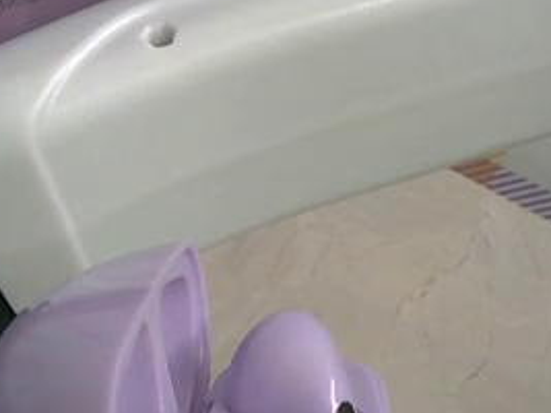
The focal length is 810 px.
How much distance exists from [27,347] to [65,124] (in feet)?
0.245

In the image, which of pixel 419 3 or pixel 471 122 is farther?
pixel 471 122

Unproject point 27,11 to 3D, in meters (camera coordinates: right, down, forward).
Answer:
(-0.043, -0.034, 0.143)

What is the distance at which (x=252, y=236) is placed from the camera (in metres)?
0.587

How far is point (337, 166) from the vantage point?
16.5 cm

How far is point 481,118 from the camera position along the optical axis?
168 millimetres

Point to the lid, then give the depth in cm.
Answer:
(81, 407), 6.2 cm

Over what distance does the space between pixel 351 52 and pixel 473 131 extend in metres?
0.037

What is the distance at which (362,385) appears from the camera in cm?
8.9

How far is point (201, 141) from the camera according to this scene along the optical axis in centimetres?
14.9

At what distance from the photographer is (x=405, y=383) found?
0.512 metres

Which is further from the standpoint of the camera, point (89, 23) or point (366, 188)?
point (366, 188)

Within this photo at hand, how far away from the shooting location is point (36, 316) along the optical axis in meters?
0.071

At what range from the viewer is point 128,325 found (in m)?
0.069

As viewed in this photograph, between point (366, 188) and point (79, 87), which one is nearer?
point (79, 87)

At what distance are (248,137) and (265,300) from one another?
0.391 m

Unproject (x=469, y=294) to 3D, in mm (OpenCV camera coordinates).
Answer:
(145, 66, 602)

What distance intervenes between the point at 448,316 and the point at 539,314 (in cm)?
8.1
